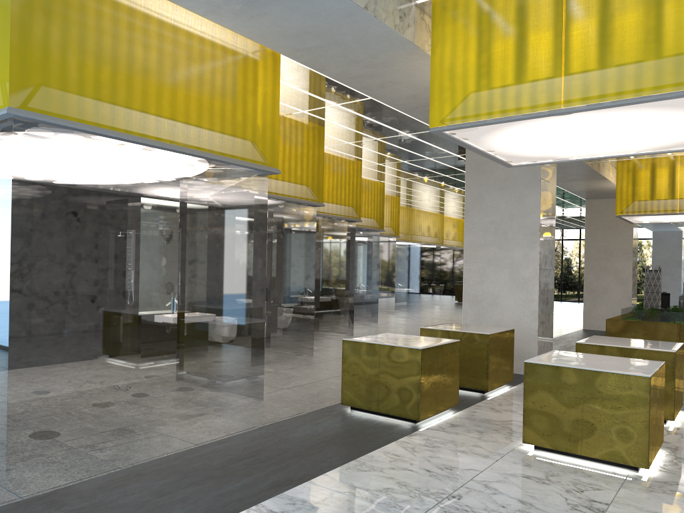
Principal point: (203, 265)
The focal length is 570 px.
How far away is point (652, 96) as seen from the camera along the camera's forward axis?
5979 millimetres

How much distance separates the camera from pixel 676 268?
128 ft

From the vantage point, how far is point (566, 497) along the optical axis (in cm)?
581

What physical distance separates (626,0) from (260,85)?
189 inches

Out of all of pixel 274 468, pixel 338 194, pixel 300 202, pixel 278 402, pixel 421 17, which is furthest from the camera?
pixel 338 194

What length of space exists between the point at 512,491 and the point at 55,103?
6.51 meters

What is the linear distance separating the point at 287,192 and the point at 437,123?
20.1 ft

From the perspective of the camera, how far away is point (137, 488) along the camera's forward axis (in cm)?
577

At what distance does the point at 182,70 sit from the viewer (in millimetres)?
8024

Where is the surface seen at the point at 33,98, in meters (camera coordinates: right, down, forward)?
(-1.90, -1.86, 6.37)

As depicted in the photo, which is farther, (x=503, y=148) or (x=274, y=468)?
(x=503, y=148)

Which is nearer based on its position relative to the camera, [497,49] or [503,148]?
[497,49]

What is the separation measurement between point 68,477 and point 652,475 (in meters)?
6.56

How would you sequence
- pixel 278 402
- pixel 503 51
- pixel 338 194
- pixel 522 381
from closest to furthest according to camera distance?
pixel 503 51
pixel 278 402
pixel 522 381
pixel 338 194

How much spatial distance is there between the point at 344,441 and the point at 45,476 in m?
3.84

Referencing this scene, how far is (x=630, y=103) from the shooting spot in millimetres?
6111

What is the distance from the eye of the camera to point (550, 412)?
7.10 metres

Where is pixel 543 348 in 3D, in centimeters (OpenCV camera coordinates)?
(770, 189, 1293)

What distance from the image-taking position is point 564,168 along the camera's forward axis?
16727mm

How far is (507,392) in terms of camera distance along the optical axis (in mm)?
10815

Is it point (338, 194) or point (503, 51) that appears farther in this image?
point (338, 194)

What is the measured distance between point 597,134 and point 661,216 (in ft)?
45.4

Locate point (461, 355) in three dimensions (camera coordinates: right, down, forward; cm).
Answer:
(484, 169, 1073)
